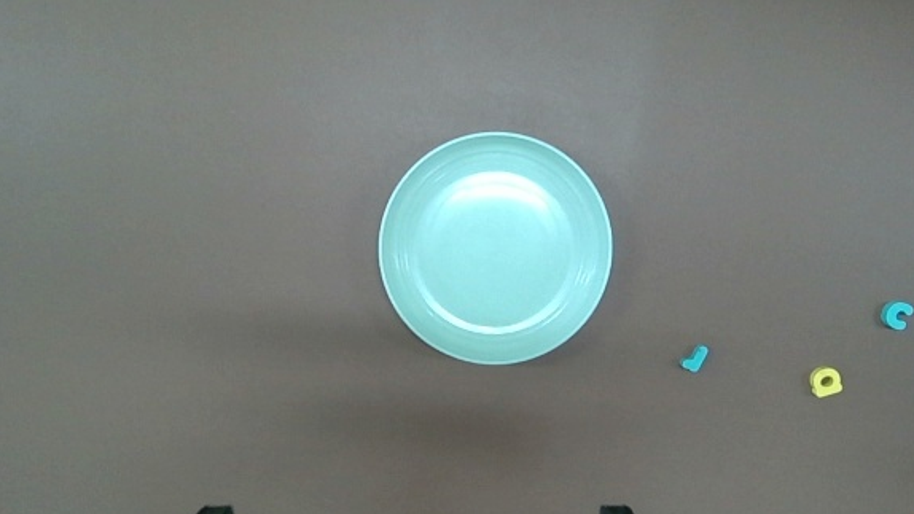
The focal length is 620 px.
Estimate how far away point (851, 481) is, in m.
0.57
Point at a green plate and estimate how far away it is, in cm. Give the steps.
Location: (496, 229)
Opposite edges: (379, 248), (610, 248)
Size in pixels = 610 - 379 = 231 px
Real size ≈ 19.6 cm
Depth = focal length * real size / size in pixels = 620 * 19.6 / 231 = 52.6 cm
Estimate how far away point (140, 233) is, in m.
0.55
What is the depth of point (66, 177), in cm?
54.0
